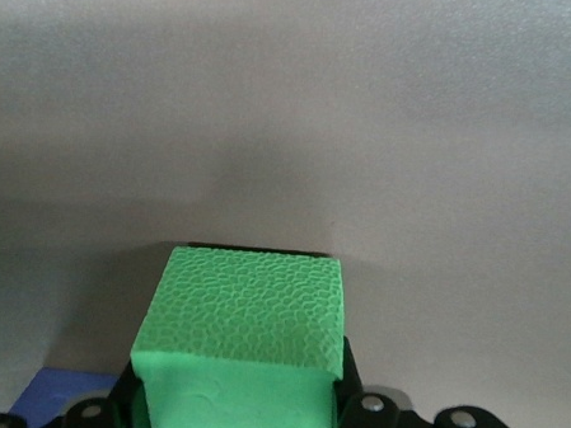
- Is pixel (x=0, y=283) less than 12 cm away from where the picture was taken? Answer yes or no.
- No
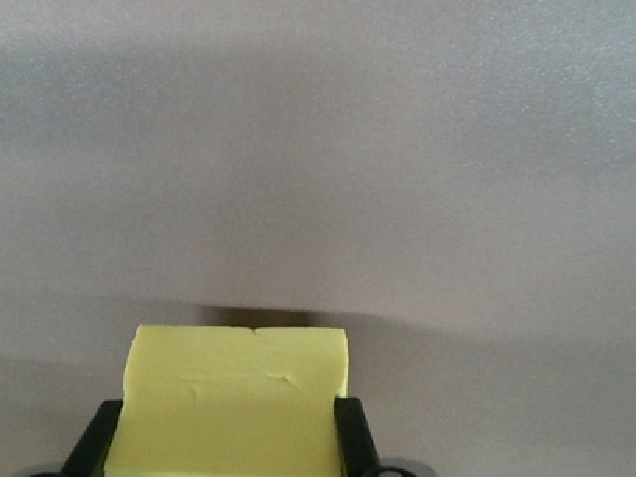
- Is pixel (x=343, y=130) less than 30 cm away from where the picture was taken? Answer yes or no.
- Yes
